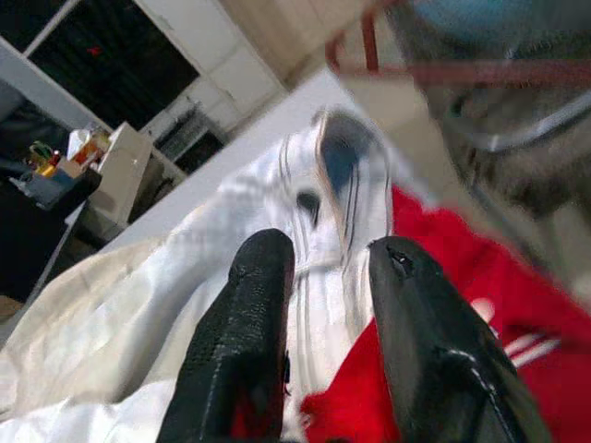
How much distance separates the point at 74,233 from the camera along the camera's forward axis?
90.9 centimetres

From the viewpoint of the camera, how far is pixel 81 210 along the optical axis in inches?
36.90

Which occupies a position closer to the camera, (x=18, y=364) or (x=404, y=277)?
(x=404, y=277)

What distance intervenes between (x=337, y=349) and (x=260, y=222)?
0.11m

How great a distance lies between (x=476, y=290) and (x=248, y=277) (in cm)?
14.0

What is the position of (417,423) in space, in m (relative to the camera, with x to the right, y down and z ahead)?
(0.021, 0.036, 0.067)

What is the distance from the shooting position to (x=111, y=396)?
0.20 m

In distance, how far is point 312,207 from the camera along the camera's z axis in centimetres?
23.7

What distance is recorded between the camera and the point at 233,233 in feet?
0.82

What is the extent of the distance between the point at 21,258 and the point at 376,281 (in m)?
0.95

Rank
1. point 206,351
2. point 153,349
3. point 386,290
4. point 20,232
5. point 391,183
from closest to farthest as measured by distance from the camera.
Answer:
point 206,351 < point 386,290 < point 153,349 < point 391,183 < point 20,232

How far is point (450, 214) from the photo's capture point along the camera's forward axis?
0.22 m

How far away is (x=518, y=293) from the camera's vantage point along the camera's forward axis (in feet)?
0.55

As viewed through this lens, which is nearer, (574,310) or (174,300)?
(574,310)

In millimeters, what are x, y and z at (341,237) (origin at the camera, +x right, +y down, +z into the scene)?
(25, 10, 225)

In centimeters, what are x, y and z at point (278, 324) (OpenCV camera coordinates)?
(-0.4, 1.8, 6.7)

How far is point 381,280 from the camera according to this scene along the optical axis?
0.282 ft

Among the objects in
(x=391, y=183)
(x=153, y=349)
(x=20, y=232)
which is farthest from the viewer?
(x=20, y=232)

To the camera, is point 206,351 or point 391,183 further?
point 391,183

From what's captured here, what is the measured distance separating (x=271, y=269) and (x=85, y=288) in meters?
0.34

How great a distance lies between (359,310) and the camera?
0.18 metres

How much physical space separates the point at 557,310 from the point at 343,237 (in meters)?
0.11

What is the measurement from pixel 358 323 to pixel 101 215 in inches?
37.09
